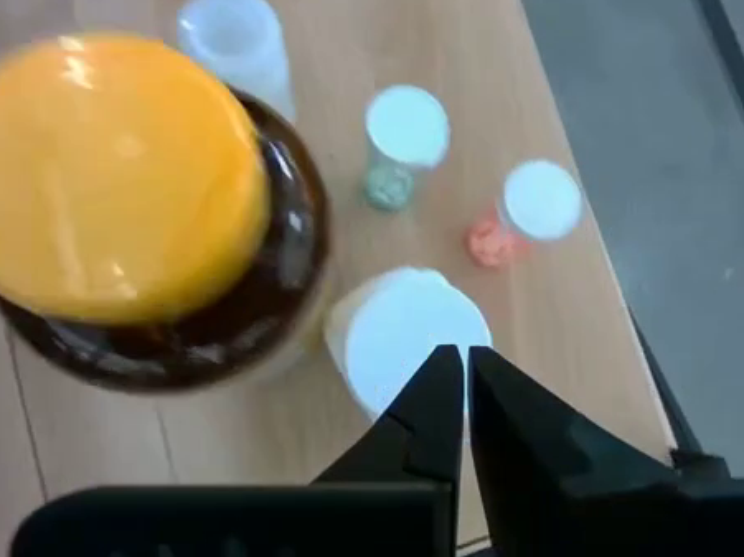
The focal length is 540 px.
Prompt: Across the image, toward the yellow cap near 103,195, which way does the white cap near 543,193 need to go? Left or right?
Response: left

Prompt: Compared with 0.06 metres, is the white cap near 543,193 narrower?
Response: Yes

Prompt: To get the white cap near 543,193 over to the yellow cap near 103,195, would it have to move closer to the camera or farther from the camera?
Response: closer

